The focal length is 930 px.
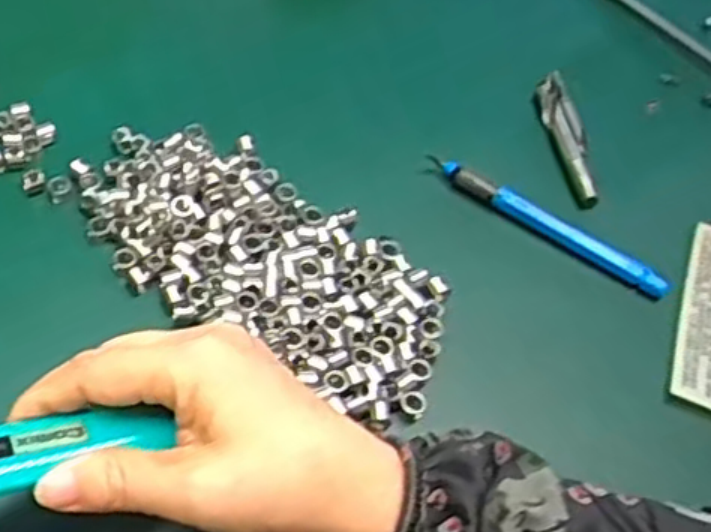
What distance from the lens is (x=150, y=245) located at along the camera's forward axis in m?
0.414

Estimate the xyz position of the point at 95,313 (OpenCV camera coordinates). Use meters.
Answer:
(-0.116, 0.021, 0.400)

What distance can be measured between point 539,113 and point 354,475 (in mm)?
303

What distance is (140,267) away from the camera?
0.411 meters

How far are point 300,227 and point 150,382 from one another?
167 mm

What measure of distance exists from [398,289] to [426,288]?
15 mm

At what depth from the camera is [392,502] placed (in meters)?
0.290

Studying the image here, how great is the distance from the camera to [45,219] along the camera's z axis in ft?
1.396

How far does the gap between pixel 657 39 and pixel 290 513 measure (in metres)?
0.410

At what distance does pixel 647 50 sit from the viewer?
1.878ft

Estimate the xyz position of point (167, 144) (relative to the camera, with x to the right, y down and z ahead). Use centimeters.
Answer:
(-9.4, -6.0, 45.3)

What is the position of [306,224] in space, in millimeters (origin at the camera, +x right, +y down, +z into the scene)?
(-24, -20, 442)

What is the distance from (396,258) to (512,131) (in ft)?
0.475

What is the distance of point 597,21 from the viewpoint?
0.583m

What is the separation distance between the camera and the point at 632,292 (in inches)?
18.51

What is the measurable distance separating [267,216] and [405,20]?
21.3cm

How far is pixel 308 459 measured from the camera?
0.283 metres

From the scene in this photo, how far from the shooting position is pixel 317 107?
52.1cm
